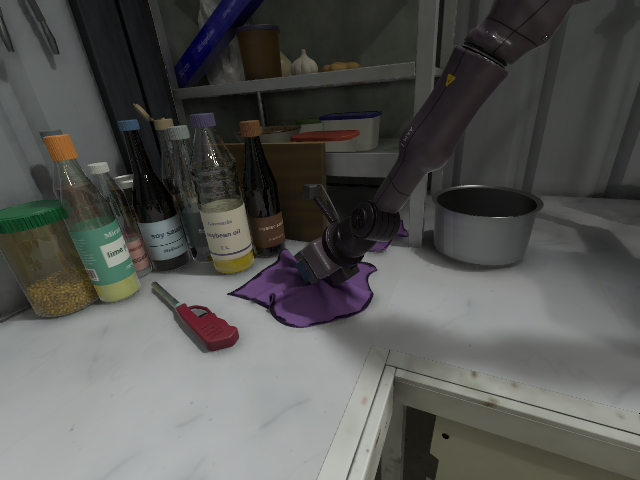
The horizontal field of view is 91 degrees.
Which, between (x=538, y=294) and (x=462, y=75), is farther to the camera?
(x=538, y=294)

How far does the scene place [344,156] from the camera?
633 millimetres

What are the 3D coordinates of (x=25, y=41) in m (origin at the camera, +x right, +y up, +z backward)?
(-0.490, 0.330, -0.524)

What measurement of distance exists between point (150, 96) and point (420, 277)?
2.282ft

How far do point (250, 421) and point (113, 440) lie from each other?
141 millimetres

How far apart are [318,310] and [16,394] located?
15.53 inches

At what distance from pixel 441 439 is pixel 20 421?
0.506 meters

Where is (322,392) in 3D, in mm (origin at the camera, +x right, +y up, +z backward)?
(3, -173, -357)

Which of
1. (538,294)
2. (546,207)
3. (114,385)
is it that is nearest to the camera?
(114,385)

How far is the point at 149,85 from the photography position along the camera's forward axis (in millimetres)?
701

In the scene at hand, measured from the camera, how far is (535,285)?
1.657 ft

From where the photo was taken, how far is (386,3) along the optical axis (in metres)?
0.806

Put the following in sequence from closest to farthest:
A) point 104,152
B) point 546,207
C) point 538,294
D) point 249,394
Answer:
point 249,394 → point 538,294 → point 104,152 → point 546,207

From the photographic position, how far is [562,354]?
1.241 ft

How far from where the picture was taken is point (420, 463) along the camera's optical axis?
0.997m

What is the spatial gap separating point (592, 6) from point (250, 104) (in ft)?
2.945

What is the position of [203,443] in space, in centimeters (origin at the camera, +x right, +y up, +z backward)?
(-11.6, -20.3, -31.5)

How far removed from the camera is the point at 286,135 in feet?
2.465

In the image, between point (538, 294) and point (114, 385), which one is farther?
point (538, 294)

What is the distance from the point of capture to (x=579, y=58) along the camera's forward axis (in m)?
0.725

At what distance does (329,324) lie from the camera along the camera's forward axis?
0.460 meters

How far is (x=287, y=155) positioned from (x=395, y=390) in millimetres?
487

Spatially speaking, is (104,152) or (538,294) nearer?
(538,294)
